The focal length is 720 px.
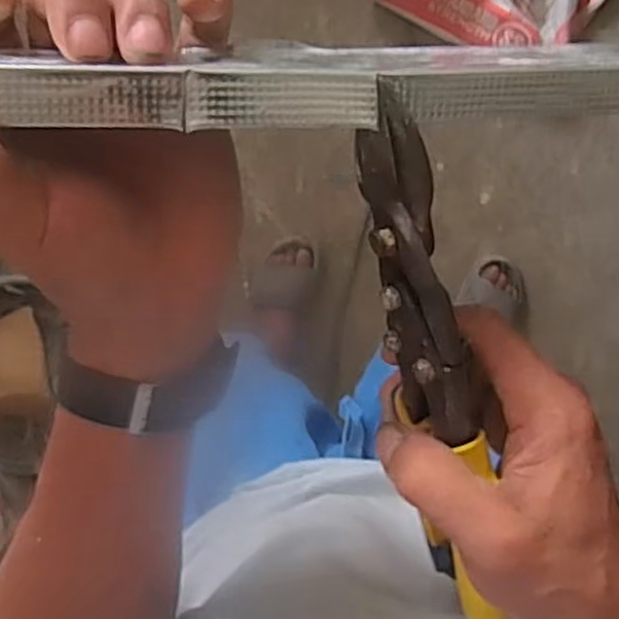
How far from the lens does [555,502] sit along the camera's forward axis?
0.28m

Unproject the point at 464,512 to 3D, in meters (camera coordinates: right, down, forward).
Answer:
(0.057, 0.072, 0.278)

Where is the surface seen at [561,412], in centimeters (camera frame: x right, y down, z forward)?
(9.6, 3.7, 28.3)

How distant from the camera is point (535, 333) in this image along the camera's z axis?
143.1 centimetres

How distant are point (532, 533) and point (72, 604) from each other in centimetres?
19.3

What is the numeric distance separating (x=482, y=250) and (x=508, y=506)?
118.8 cm

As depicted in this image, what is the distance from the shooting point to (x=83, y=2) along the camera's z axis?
0.708 ft

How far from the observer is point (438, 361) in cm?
27.1

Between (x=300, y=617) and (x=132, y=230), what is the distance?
0.22 m

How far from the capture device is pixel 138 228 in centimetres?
25.5

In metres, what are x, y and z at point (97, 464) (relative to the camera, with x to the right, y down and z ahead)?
(-0.087, 0.061, 0.306)

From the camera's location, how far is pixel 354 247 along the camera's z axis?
4.558ft

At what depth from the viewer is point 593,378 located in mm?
1450

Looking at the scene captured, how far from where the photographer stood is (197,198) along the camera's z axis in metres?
0.27

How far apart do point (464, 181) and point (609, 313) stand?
1.279 ft

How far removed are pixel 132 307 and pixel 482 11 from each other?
1.21 metres

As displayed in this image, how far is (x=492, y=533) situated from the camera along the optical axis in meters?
0.28

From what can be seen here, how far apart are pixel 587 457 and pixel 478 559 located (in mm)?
56
